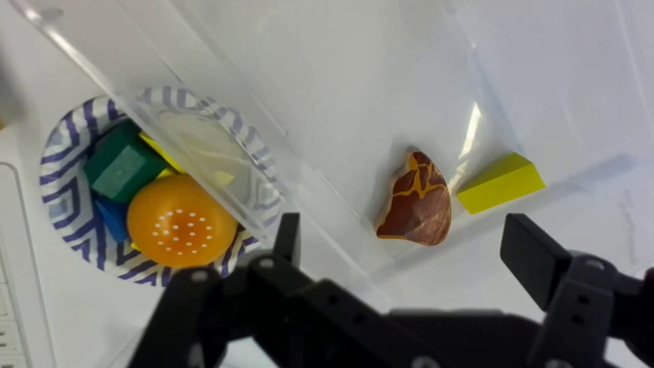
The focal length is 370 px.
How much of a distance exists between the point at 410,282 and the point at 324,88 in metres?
0.209

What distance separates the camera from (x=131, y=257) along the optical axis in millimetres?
264

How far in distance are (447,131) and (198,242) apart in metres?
0.207

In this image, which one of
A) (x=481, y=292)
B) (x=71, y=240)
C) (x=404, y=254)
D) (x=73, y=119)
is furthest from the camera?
(x=481, y=292)

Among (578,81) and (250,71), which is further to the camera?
(578,81)

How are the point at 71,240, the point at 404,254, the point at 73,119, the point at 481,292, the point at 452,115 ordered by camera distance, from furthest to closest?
the point at 481,292 → the point at 404,254 → the point at 452,115 → the point at 71,240 → the point at 73,119

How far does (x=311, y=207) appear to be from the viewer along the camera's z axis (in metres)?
0.314

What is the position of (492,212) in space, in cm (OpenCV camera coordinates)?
(15.0, 2.5, 34.7)

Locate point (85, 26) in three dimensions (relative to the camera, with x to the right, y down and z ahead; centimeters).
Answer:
(-15.0, -9.8, 23.0)

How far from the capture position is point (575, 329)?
81 millimetres

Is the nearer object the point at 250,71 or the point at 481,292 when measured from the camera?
the point at 250,71

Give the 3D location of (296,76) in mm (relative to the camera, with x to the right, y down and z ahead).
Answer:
(-24, -77, 264)

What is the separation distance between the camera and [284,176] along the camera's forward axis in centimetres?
29.7

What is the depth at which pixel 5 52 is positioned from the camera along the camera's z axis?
229 mm

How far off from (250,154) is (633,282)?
21.0 centimetres

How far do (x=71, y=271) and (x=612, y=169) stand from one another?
47.6 cm

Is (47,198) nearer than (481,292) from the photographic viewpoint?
Yes

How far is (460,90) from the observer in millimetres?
289

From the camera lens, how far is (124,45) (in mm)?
238

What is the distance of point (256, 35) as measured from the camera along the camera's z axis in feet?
0.815

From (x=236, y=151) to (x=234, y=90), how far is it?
43 millimetres

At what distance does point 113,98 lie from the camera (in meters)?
0.249

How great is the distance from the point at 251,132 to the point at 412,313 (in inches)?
7.58
